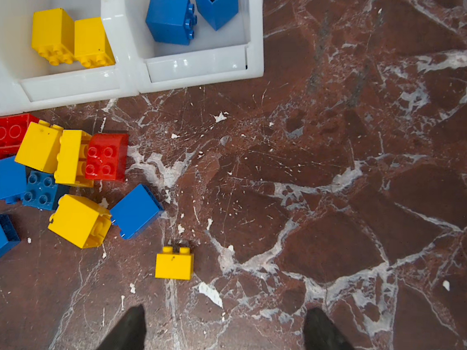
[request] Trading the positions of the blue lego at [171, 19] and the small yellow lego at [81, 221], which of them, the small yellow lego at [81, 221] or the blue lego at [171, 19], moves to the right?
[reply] the small yellow lego
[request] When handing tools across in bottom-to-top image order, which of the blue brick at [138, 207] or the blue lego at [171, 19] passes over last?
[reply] the blue lego
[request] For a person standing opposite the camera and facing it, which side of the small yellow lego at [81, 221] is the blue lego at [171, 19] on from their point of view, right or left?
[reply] left
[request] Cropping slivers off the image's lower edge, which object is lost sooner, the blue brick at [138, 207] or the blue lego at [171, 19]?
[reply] the blue brick
